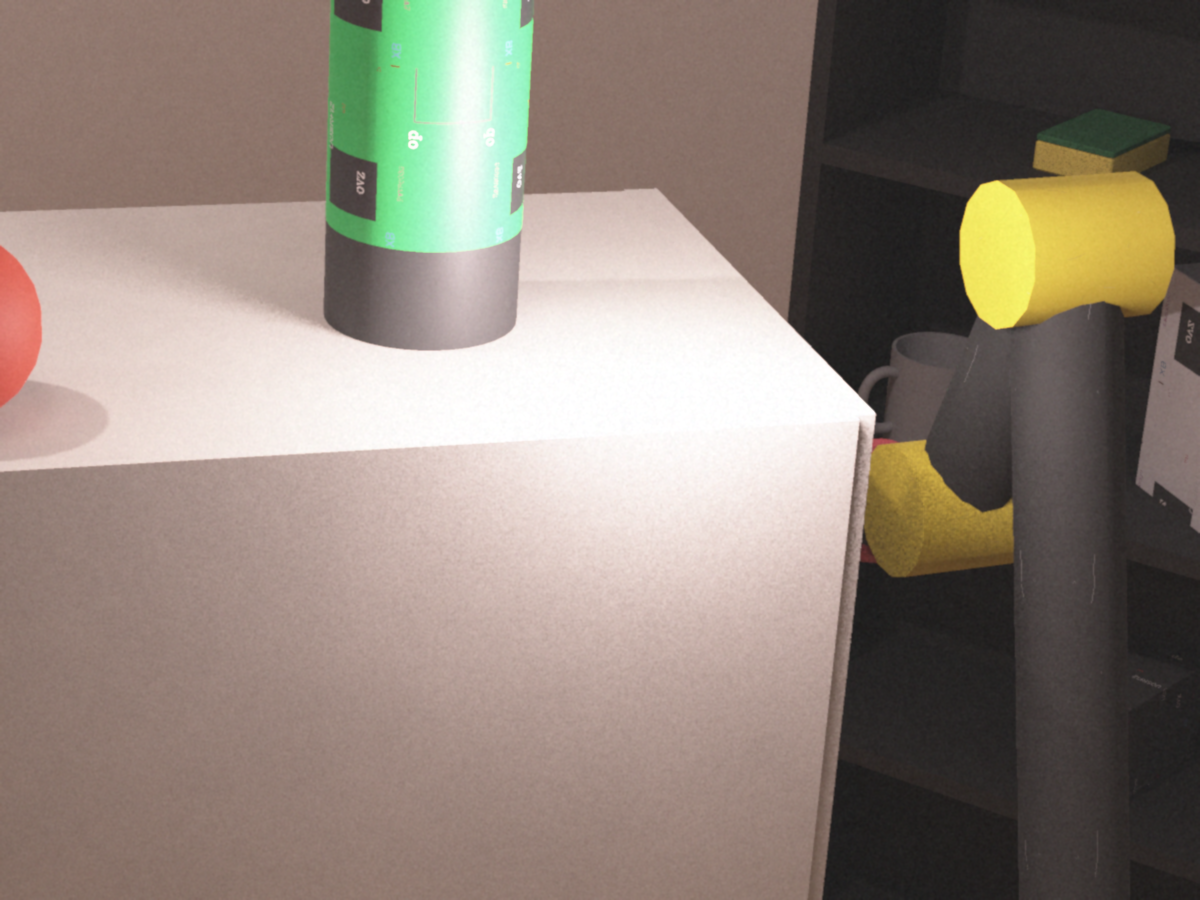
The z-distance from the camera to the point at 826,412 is 1015 mm.
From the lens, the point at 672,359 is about 1055 mm away.
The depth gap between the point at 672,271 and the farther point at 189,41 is 2652 mm.
